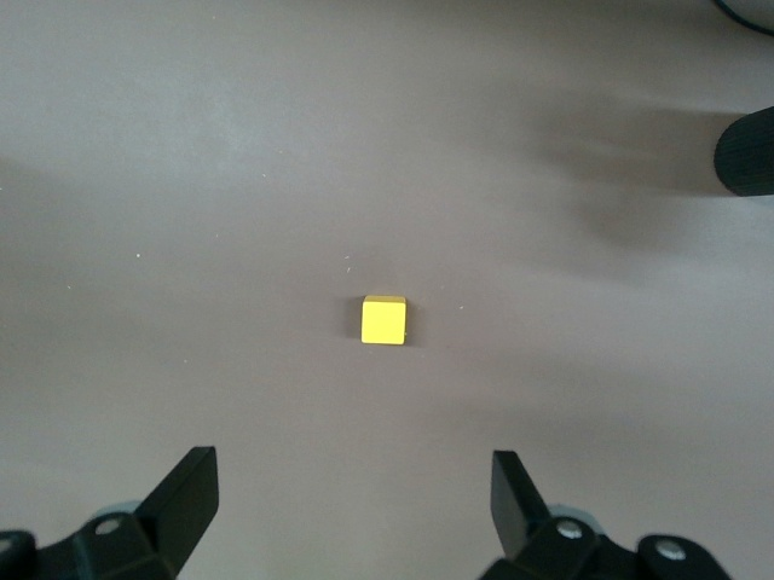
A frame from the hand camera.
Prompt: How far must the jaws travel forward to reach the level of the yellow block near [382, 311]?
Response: Something like 0.375 metres.

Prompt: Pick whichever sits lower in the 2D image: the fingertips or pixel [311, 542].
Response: Pixel [311, 542] is lower in the 2D image.

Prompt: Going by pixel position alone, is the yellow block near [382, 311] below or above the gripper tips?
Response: In the photo, the yellow block near [382, 311] is above the gripper tips.

